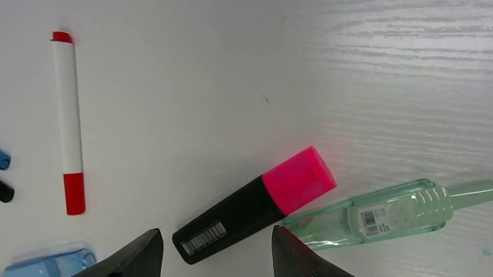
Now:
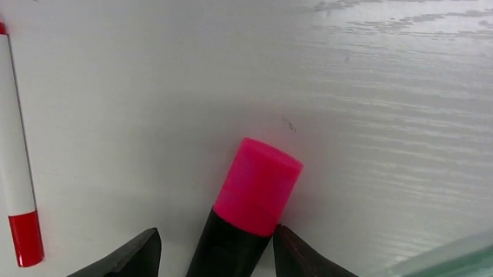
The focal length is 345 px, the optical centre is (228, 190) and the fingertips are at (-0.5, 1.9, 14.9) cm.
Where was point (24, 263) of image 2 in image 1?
[71, 212]
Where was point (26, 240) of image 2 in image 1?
[73, 194]
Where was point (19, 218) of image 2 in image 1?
[70, 176]
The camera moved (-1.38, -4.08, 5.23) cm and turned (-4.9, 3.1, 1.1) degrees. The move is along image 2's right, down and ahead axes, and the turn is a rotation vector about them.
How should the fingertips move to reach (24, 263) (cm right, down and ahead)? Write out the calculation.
In image 1: (71, 212)
Lens distortion: small
Without the rotation = (71, 212) rotated by (4.9, -3.1, -1.1) degrees = (48, 186)
Parallax in y = 186 - 263 = -77 px
Pixels from centre = 186 - 190 = -4 px
Depth = (focal length * move down - pixels from centre * move ahead) / parallax = (345 * (-4.08) - (-4) * 5.23) / (-77) = (-1407.6 - (-20.92)) / (-77) = -1386.68 / (-77) = 18.0 cm
Right of the camera = (x - centre x) * depth / focal length = (24 - 228) * 18.0 / 345 = -10.6 cm
Down from the camera = (y - centre y) * depth / focal length = (263 - 190) * 18.0 / 345 = 3.8 cm
Offset = (right, down, depth) - fingertips = (-10.6, 3.8, 18.0) - (-0.5, 1.9, 14.9) = (-10.1, 1.9, 3.1) cm
Is that point where the fingertips would close? no
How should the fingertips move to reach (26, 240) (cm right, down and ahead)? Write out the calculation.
In image 1: (73, 194)
Lens distortion: small
Without the rotation = (73, 194) rotated by (4.9, -3.1, -1.1) degrees = (49, 167)
Parallax in y = 167 - 240 = -73 px
Pixels from centre = 167 - 190 = -23 px
Depth = (focal length * move down - pixels from centre * move ahead) / parallax = (345 * (-4.08) - (-23) * 5.23) / (-73) = (-1407.6 - (-120.29)) / (-73) = -1287.31 / (-73) = 17.6 cm
Right of the camera = (x - centre x) * depth / focal length = (26 - 228) * 17.6 / 345 = -10.3 cm
Down from the camera = (y - centre y) * depth / focal length = (240 - 190) * 17.6 / 345 = 2.6 cm
Offset = (right, down, depth) - fingertips = (-10.3, 2.6, 17.6) - (-0.5, 1.9, 14.9) = (-9.8, 0.7, 2.7) cm
Is that point where the fingertips would close? no
